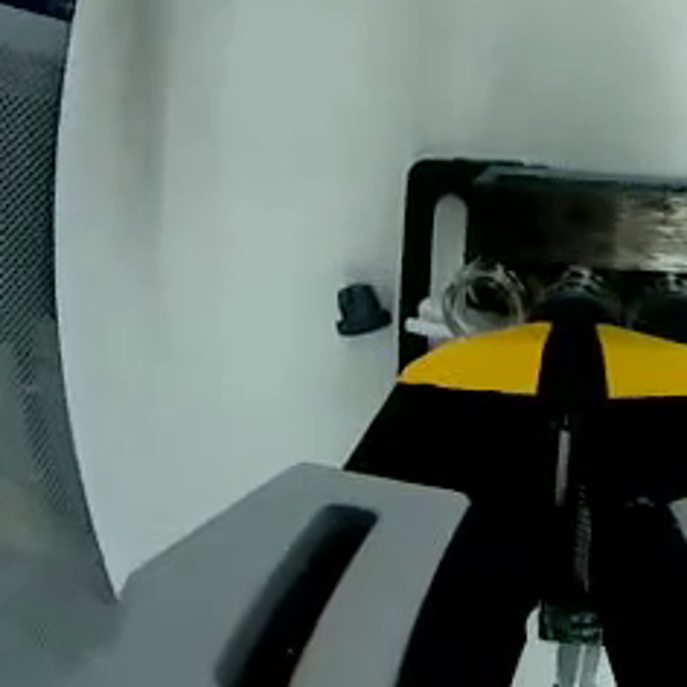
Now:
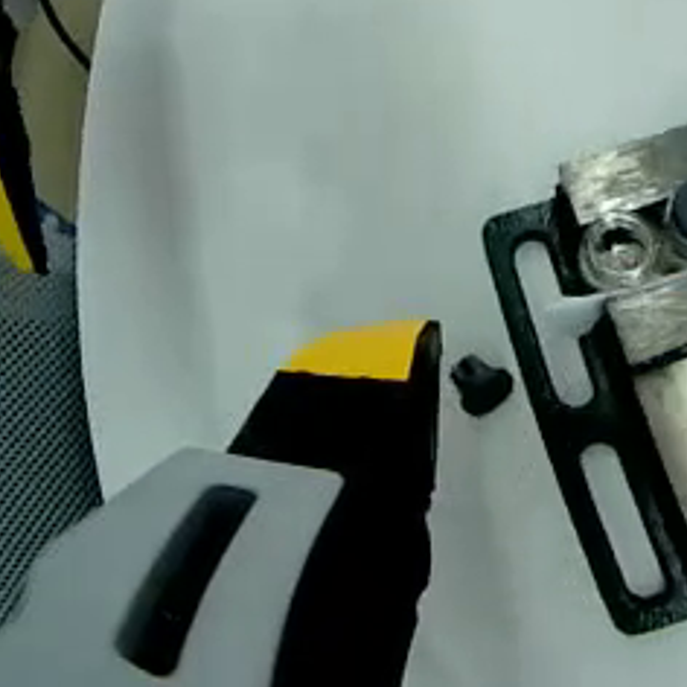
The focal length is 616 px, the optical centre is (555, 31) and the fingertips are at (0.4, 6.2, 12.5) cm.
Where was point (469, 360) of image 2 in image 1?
[359, 289]
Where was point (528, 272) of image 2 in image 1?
[442, 225]
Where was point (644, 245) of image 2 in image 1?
[515, 314]
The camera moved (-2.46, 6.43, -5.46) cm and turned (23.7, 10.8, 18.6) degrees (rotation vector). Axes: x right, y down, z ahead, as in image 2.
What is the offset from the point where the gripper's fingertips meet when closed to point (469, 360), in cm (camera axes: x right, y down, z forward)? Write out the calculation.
Same point in image 1: (359, 289)
Lens distortion: large, but it has little effect on this depth
Corrected for the turn = (359, 289) rotated by (-23.7, -10.8, -18.6) degrees = (311, 832)
Parallax in y = 832 - 360 = 472 px
Pixels from centre = 832 - 31 = 801 px
Depth = (focal length · move down - pixels from centre · move ahead) / parallax = (616 · 6.43 - 801 · (-5.46)) / 472 = (3960.88 - (-4373.46)) / 472 = 8334.34 / 472 = 17.7 cm
Right of the camera ≈ -2.7 cm
Down from the camera ≈ 10.7 cm
Offset = (right, down, depth) - fingertips = (-2.7, 10.7, 17.7) - (0.4, 6.2, 12.5) = (-3.1, 4.5, 5.2) cm
If I closed now, would that point be between the fingertips? no
